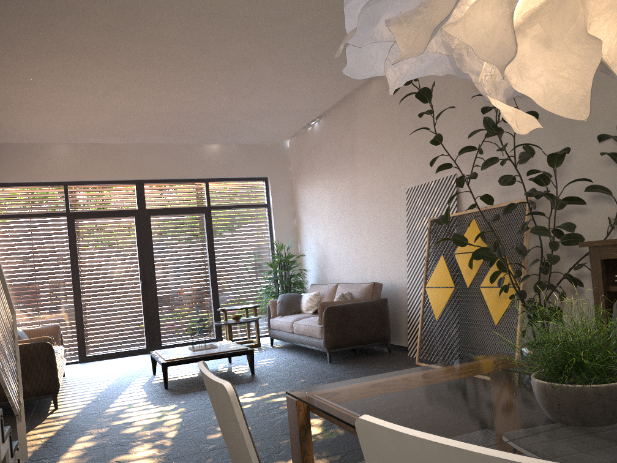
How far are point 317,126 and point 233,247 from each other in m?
2.62

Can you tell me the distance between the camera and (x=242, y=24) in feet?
16.5

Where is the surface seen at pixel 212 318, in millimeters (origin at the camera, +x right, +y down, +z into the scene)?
(-1698, 1526, 9471)

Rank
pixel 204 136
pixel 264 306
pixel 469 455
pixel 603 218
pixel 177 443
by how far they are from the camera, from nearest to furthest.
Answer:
pixel 469 455
pixel 177 443
pixel 603 218
pixel 204 136
pixel 264 306

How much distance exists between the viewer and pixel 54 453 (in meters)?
3.83

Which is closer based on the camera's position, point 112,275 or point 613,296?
point 613,296

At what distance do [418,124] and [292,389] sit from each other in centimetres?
333

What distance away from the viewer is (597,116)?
4226mm

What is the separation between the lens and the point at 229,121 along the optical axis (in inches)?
318

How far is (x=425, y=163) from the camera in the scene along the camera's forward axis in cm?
628

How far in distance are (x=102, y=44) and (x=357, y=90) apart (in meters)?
3.56

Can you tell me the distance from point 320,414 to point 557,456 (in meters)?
0.86

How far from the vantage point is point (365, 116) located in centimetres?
751

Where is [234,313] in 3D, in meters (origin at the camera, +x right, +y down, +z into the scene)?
(-1.33, 1.46, 9.63)

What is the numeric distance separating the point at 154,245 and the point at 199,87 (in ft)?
11.7

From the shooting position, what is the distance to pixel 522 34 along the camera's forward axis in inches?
48.9

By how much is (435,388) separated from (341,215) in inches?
258

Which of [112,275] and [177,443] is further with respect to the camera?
[112,275]

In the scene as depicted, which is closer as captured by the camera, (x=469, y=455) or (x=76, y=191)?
(x=469, y=455)

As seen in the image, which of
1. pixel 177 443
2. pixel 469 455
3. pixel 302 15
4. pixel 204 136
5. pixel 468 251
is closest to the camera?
pixel 469 455

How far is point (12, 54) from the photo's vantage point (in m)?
5.18

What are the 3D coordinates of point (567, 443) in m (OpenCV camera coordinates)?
(0.58, 0.48, 1.20)

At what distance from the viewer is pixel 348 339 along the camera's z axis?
6546 mm
